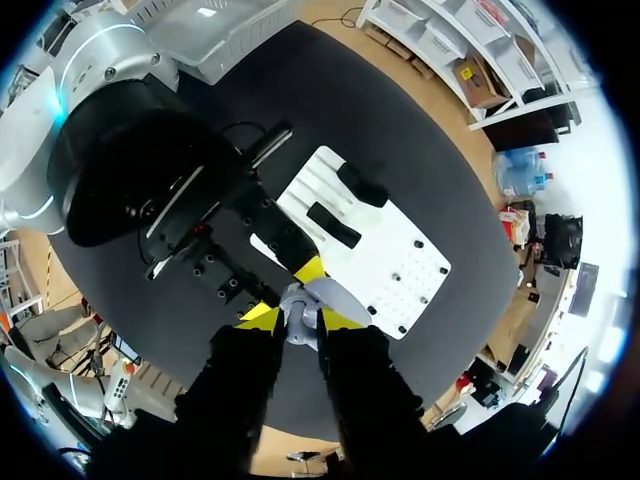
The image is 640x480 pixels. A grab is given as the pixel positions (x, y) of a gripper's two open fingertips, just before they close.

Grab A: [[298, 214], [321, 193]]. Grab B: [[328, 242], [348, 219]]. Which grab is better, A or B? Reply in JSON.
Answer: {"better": "B", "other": "blocked"}

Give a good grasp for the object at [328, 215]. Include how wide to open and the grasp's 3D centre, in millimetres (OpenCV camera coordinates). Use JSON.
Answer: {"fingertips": [[319, 237], [339, 210]], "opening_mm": 42, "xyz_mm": [27, -11, 258]}

